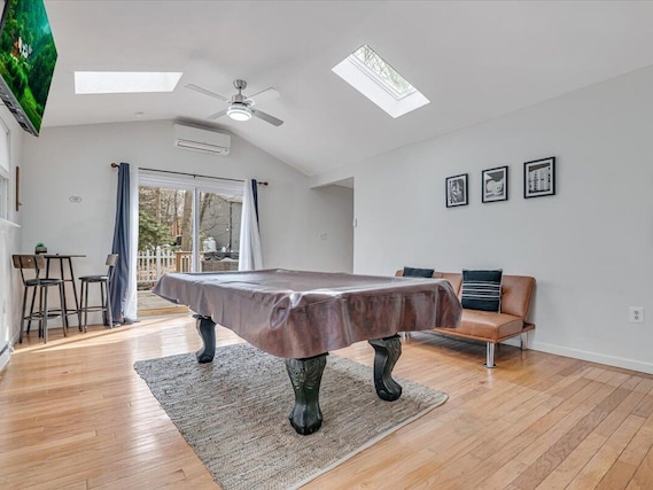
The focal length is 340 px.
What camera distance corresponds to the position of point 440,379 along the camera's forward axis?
2624 millimetres

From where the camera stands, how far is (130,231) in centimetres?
502

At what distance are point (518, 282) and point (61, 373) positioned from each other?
415 centimetres

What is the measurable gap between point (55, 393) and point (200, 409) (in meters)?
1.13

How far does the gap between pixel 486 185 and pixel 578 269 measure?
1281mm

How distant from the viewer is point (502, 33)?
2.79 meters

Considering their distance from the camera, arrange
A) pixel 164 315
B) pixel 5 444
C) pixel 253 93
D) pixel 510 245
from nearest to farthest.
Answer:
1. pixel 5 444
2. pixel 510 245
3. pixel 253 93
4. pixel 164 315

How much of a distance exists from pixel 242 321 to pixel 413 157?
12.2 ft

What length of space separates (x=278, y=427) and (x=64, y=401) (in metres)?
1.51

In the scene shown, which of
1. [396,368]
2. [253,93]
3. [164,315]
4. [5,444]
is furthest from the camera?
[164,315]

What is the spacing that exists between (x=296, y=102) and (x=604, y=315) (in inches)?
162

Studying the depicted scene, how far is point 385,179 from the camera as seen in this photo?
5.16 meters

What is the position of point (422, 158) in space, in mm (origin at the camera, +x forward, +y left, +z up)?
(4580, -1310, 1163)

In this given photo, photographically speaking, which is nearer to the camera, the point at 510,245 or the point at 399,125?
the point at 510,245

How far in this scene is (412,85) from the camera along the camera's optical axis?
3.70 m

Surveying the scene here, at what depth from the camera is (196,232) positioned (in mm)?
5751

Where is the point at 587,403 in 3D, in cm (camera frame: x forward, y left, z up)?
(216, -170, -103)

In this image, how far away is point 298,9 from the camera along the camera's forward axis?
112 inches

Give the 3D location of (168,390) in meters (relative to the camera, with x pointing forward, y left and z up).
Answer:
(2.46, 1.10, -1.02)

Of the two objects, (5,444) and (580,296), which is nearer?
(5,444)

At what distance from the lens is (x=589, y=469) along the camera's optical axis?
4.90 ft

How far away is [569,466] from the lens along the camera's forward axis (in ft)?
4.99

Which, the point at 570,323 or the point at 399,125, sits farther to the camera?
the point at 399,125
